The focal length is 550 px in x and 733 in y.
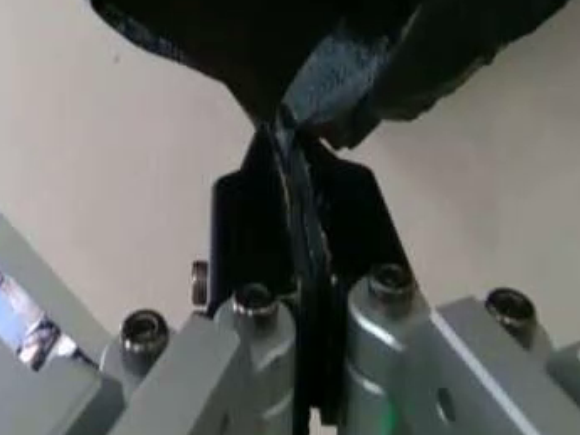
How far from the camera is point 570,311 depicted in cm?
45.3

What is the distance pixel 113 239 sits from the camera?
578 millimetres

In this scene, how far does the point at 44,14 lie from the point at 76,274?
10.64 inches

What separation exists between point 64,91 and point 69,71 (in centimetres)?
2.0

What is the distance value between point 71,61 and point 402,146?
0.941 feet

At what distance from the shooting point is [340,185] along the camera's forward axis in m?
0.118

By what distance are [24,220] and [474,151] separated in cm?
48.8

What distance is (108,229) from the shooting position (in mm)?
572

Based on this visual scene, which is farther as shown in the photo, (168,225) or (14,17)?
(168,225)

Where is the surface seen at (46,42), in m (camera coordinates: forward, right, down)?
(0.456, -0.217, -0.116)

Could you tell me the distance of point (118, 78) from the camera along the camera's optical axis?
0.455 metres

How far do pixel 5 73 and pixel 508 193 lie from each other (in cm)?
44.3

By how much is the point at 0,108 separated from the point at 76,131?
8.9 centimetres

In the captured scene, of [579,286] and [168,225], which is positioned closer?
[579,286]

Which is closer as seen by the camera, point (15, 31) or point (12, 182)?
point (15, 31)

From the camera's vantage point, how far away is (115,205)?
1.799 feet

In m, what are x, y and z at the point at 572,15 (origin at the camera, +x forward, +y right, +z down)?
(0.333, 0.164, -0.089)

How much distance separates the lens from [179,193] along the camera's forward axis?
513mm

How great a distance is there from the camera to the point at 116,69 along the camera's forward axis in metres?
0.451

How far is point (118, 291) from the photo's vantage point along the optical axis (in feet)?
2.063

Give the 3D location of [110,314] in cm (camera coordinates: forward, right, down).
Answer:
(66.1, -22.2, 9.0)
